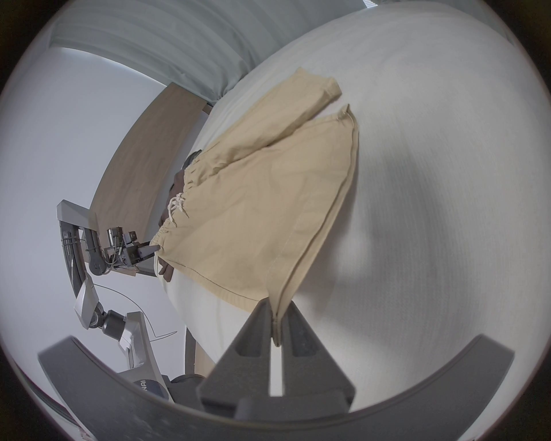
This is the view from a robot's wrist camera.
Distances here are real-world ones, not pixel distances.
[request] How far are the spot at pixel x=241, y=204 and the spot at pixel x=293, y=139 from each other? Roughly is fine.
[reply] Around 5 in
[request] How distant is the spot at pixel x=337, y=188 from the spot at pixel x=331, y=308? Roughly is fine.
[reply] Around 4 in
[request] What's the depth of the spot at pixel x=385, y=133 in this frame? Roughly is fine.
[reply] Around 4 in
[request] Guess how far the spot at pixel x=241, y=204 is from the lens. Roughly is fine.
[reply] Around 8 in
[request] Please tell me the depth of the spot at pixel x=201, y=331 as seen from the camera. Roughly is fine.
[reply] Around 9 in
